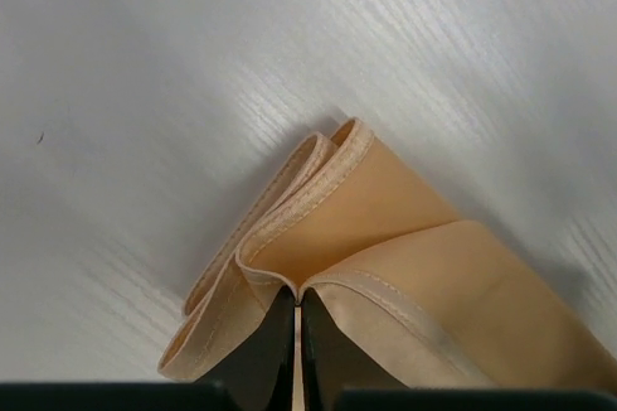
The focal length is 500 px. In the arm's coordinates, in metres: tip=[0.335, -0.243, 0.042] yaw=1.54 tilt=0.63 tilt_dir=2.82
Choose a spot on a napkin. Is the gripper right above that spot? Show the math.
Napkin: pixel (407, 237)
Spot straight below the gripper: (289, 287)
Gap right in the picture ≈ 0.041 m
Gap up in the picture ≈ 0.013 m
Picture right, in the arm's axes = (cos(yaw), sin(yaw)) = (cos(1.54), sin(1.54)) = (0.031, 1.000)
Picture up, in the arm's axes = (-sin(yaw), cos(yaw)) = (-1.000, 0.031)
Move = gap right × picture right + gap up × picture up = 0.041 × (0.031, 1.000) + 0.013 × (-1.000, 0.031) = (-0.012, 0.041) m
New position = tip + move = (0.335, -0.243) + (-0.012, 0.041) = (0.323, -0.202) m
Distance to move = √((-0.012)² + 0.041²) = 0.043 m
Lined up (within 0.02 m)? 0.043 ≥ 0.02, so no
